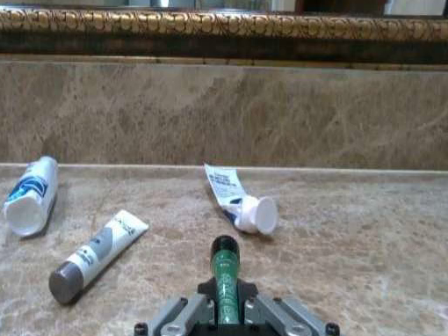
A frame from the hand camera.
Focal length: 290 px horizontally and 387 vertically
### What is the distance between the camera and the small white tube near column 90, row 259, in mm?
233 mm.

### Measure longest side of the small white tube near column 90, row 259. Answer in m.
0.11 m.

